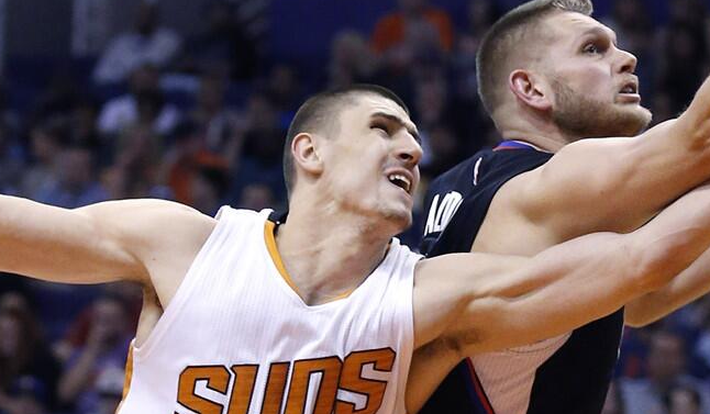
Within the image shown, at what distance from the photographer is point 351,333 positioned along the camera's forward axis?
4774 millimetres

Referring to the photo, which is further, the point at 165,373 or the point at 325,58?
the point at 325,58

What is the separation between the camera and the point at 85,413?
12.3 m

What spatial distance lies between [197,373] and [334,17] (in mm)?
11664

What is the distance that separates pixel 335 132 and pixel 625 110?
0.77 m

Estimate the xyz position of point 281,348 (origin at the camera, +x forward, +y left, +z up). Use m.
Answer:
(4.75, 0.18, -0.34)

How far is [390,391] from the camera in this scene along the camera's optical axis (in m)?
4.82

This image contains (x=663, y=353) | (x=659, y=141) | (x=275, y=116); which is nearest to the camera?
(x=659, y=141)

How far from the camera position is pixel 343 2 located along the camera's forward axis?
16.2 metres

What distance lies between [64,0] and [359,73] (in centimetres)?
531

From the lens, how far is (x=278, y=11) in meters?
16.6

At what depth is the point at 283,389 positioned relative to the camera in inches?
187

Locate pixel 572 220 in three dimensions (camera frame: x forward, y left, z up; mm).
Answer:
(4817, -535, -33)

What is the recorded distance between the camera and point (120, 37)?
17.2 metres

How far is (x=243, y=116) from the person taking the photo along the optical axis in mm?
14750

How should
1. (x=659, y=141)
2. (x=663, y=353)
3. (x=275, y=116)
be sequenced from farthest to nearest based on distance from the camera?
1. (x=275, y=116)
2. (x=663, y=353)
3. (x=659, y=141)

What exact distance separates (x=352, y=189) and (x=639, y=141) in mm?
746

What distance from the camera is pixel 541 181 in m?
4.82

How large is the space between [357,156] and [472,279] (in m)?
0.49

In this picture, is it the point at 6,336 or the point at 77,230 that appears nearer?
the point at 77,230

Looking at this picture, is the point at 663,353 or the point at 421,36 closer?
the point at 663,353

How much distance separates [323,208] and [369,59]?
959 cm

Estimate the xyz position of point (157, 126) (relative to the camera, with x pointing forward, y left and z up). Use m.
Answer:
(15.21, 1.53, 0.62)
